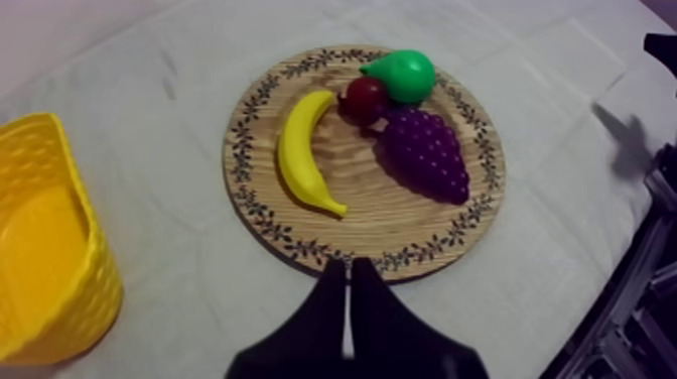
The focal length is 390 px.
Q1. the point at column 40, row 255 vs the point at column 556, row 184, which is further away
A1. The point at column 556, row 184.

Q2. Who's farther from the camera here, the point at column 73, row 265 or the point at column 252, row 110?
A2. The point at column 252, row 110.

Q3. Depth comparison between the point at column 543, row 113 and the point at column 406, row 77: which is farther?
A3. The point at column 543, row 113.

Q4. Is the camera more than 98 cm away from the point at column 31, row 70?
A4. No.

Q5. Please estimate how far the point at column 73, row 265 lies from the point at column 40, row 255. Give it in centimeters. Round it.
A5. Roughly 5 cm.

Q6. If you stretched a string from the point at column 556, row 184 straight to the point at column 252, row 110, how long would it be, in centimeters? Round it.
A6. Roughly 39 cm.

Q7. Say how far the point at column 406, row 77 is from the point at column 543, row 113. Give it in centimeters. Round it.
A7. Roughly 23 cm.

